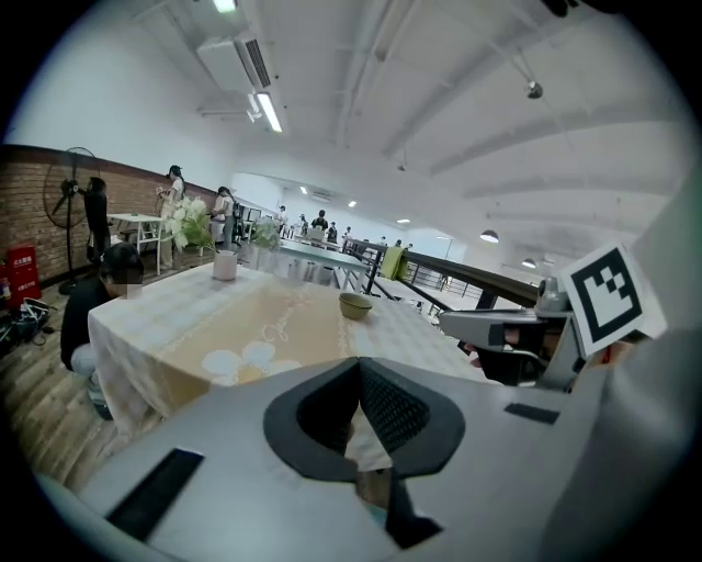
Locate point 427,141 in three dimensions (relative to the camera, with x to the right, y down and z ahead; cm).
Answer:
(151.4, -290.9, 269.0)

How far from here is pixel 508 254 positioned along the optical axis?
4.38 metres

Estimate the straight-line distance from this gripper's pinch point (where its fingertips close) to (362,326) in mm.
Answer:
405

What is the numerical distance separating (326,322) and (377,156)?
4589 mm

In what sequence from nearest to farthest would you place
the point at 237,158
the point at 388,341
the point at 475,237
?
the point at 388,341 < the point at 237,158 < the point at 475,237

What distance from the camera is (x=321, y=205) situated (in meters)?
5.16

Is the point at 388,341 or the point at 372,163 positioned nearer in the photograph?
the point at 388,341

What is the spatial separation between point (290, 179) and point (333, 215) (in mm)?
1913

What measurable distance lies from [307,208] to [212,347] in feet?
18.68

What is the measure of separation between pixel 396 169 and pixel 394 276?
3833 millimetres

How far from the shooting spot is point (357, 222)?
5.32 meters

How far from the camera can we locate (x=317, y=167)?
3.62 m

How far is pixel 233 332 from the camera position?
0.30 meters

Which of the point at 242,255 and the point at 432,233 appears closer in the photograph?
the point at 242,255

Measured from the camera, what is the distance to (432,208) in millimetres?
4188

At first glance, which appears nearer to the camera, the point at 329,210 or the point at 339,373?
the point at 339,373

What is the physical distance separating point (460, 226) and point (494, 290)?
500.9cm

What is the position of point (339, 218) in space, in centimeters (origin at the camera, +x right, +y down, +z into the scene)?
(-50.8, -202.8, 529.0)

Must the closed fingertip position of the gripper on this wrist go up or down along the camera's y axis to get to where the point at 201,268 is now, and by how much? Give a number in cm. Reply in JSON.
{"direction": "up", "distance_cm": 9.9}

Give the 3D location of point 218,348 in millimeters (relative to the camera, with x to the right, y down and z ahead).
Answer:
(-253, 128, 244)

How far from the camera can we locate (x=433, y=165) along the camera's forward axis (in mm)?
3424

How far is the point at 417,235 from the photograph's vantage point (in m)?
4.93

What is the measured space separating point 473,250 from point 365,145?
4490 mm

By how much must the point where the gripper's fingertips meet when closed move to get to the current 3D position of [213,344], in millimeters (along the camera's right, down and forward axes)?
(-278, 69, 137)

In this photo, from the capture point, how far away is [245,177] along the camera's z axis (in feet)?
12.26

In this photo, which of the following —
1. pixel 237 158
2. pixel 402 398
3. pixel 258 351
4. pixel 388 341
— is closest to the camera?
pixel 402 398

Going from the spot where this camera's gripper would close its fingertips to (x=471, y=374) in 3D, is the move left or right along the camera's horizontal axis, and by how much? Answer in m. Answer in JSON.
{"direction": "right", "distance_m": 0.323}
